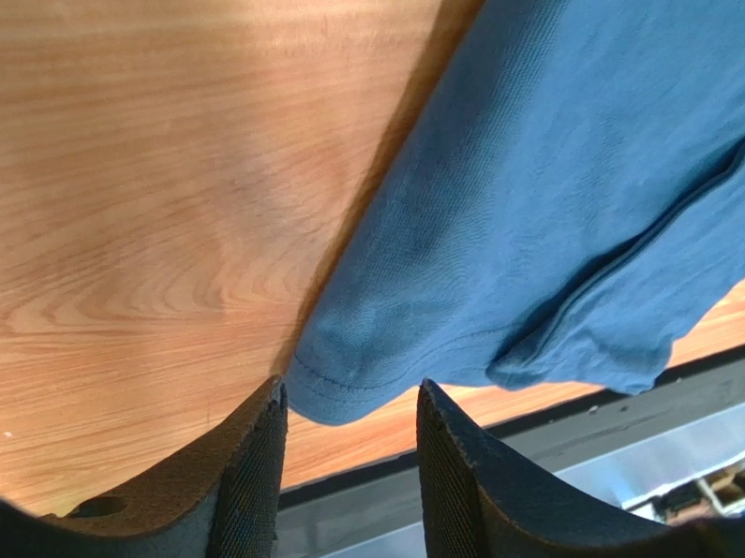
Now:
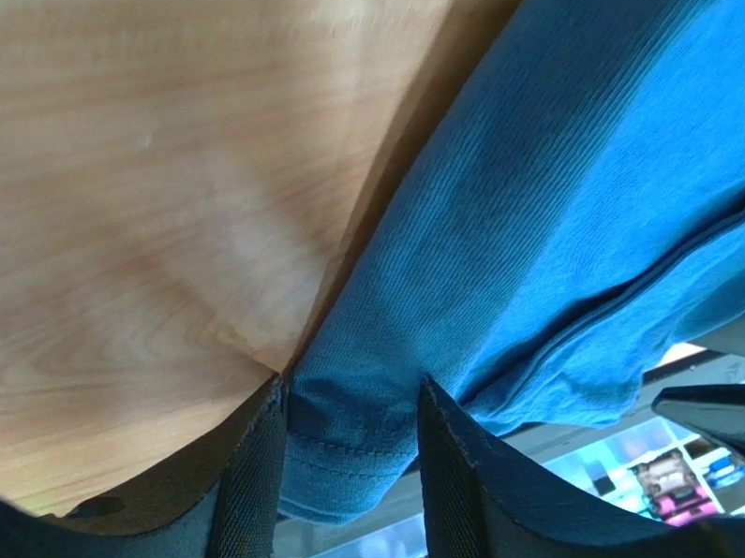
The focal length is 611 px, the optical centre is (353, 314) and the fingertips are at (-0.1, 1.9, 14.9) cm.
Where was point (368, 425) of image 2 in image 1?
[362, 370]
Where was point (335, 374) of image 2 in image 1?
[336, 327]
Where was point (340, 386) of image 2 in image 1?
[340, 339]
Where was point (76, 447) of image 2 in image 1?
[106, 393]
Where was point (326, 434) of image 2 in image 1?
[325, 373]
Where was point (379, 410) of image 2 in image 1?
[373, 359]
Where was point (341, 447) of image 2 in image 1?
[337, 384]
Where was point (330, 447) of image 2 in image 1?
[328, 382]
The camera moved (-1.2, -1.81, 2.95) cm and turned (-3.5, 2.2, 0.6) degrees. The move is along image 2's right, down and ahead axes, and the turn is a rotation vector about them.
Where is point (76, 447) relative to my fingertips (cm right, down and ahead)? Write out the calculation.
In image 1: (106, 393)
Lens distortion: small
Without the rotation = (106, 393) rotated by (3.5, -2.2, -0.6) degrees = (81, 359)
Shift in y = 359 − 447 = -88 px
Pixels from centre = 359 − 314 = 45 px
Depth = (focal length × move down − pixels from centre × move ahead) ÷ shift = (611 × (-1.81) − 45 × 2.95) ÷ (-88) = (-1105.91 − 132.75) ÷ (-88) = -1238.66 ÷ (-88) = 14.1 cm
Right of the camera = (x − centre x) × depth ÷ focal length = (76 − 353) × 14.1 ÷ 611 = -6.4 cm
Down from the camera = (y − centre y) × depth ÷ focal length = (447 − 314) × 14.1 ÷ 611 = 3.1 cm
From the fingertips = (right, down, depth) − fingertips = (-6.4, 3.1, 14.1) − (-0.1, 1.9, 14.9) = (-6.3, 1.2, -0.8) cm
Would the fingertips close on that exact spot? no
